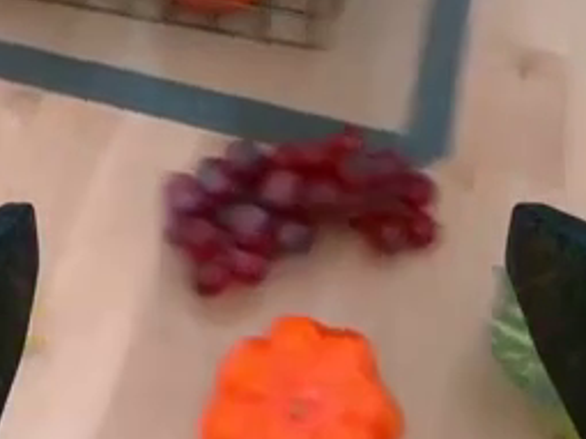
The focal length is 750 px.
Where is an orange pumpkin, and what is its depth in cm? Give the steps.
Pixel: (302, 417)
Edges: (203, 417), (401, 417)
Apparent size = 401 - 203 = 198 px
Real size ~ 7.3 cm
Depth = focal length * real size / apparent size = 750 * 7.3 / 198 = 27.7 cm
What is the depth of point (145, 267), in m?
0.36
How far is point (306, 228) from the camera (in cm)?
33.6
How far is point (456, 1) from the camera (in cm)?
44.8
